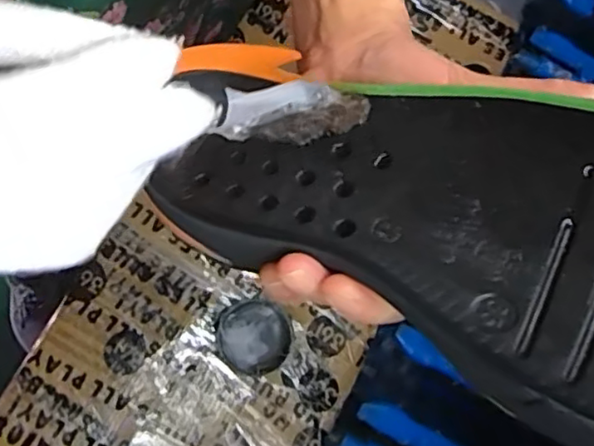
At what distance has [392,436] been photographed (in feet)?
1.928

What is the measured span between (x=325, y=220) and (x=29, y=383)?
0.373 meters

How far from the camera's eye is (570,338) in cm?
18.6

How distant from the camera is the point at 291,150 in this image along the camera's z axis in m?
0.249

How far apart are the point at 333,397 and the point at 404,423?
3.28 inches

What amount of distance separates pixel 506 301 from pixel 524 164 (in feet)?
0.156

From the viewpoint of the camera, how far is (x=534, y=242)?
8.07 inches

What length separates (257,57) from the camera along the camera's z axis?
0.251 m

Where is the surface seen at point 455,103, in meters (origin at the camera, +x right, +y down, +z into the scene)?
(0.055, -0.042, 0.226)

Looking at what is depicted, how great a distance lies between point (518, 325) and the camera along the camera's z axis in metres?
0.193

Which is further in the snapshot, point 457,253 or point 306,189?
point 306,189

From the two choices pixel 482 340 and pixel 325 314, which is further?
pixel 325 314

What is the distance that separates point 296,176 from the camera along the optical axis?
0.799 ft

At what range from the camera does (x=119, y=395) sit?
1.683 feet

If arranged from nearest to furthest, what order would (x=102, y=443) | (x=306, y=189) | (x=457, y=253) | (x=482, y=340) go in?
(x=482, y=340)
(x=457, y=253)
(x=306, y=189)
(x=102, y=443)

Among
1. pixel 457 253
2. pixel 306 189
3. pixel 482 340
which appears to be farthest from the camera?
pixel 306 189

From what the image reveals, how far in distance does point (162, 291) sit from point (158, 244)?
0.040 metres

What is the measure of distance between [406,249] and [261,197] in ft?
0.200

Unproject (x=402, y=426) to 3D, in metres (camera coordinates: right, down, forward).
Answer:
(0.091, 0.176, 0.587)

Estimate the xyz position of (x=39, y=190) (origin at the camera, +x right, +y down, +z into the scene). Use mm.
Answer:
(-77, -10, 184)

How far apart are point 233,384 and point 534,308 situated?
1.221 feet

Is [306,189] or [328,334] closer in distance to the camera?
[306,189]

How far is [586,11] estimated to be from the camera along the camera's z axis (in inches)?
27.79
